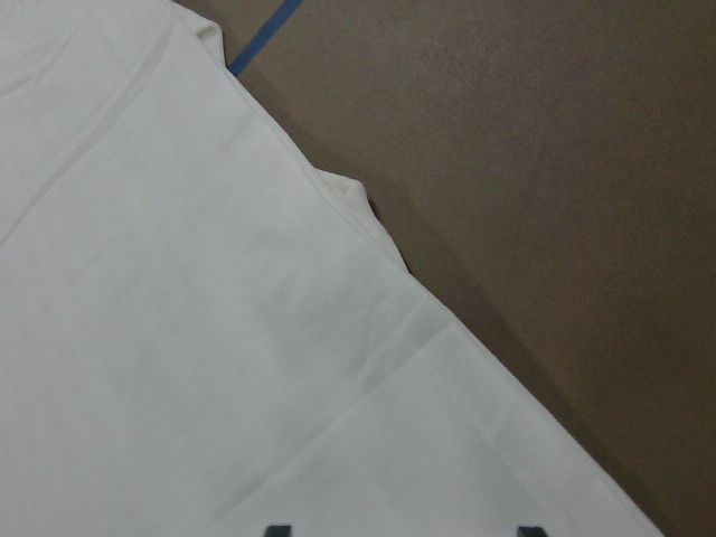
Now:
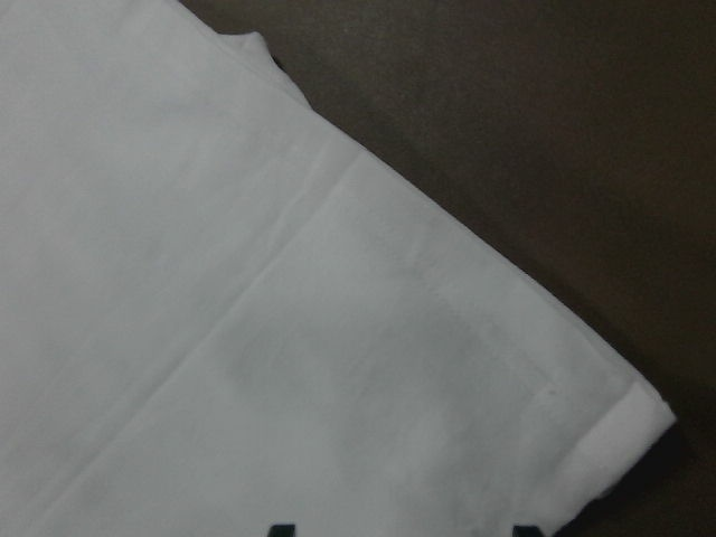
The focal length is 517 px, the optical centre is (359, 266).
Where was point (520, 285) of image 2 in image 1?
[599, 486]
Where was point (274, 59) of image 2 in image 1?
[372, 209]
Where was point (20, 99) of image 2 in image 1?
[134, 201]
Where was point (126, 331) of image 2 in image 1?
[217, 446]
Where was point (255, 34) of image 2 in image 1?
[356, 182]
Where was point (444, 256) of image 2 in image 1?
[525, 440]
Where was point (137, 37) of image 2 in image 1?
[244, 164]
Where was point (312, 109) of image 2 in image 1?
[406, 266]
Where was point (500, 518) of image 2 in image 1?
out of view
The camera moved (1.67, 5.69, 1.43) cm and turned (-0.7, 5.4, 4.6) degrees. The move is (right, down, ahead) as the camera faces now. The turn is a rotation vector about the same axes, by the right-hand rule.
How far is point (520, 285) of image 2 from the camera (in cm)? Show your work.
Match in image 1: (599, 486)
Lens distortion: small
Corrected for the turn = (599, 486) rotated by (0.7, -5.4, -4.6) degrees = (557, 453)
Parallax in y = 453 − 285 = 168 px
Pixels from centre = 453 − 266 = 187 px
Depth = (focal length × move down − pixels from centre × move ahead) ÷ parallax = (517 × 5.69 − 187 × 1.43) ÷ 168 = (2941.73 − 267.41) ÷ 168 = 2674.32 ÷ 168 = 15.9 cm
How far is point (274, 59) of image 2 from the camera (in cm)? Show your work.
Match in image 1: (372, 209)
Lens distortion: small
Corrected for the turn = (372, 209) rotated by (0.7, -5.4, -4.6) degrees = (318, 204)
Parallax in y = 204 − 59 = 145 px
Pixels from centre = 204 − 266 = -62 px
Depth = (focal length × move down − pixels from centre × move ahead) ÷ parallax = (517 × 5.69 − (-62) × 1.43) ÷ 145 = (2941.73 − (-88.66)) ÷ 145 = 3030.39 ÷ 145 = 20.9 cm
